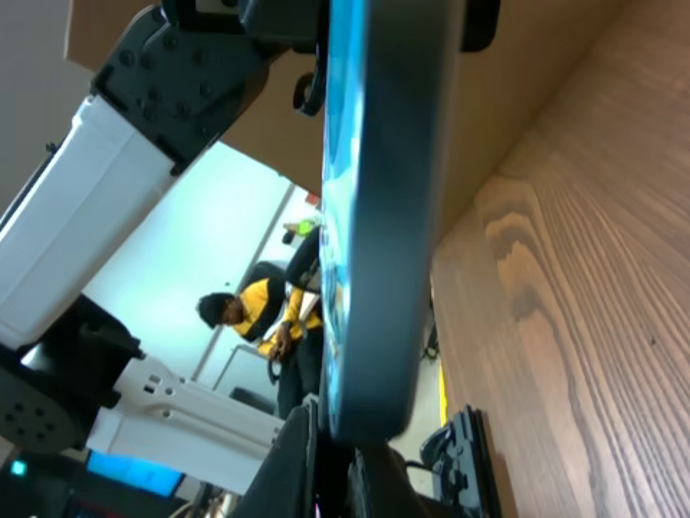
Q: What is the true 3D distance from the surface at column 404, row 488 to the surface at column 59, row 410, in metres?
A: 0.318
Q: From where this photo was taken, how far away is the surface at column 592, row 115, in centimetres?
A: 58.3
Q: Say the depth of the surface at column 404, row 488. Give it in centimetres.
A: 6.2
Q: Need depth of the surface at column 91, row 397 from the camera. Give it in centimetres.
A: 31.4
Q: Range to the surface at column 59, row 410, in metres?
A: 0.302
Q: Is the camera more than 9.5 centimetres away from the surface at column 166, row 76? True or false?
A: True
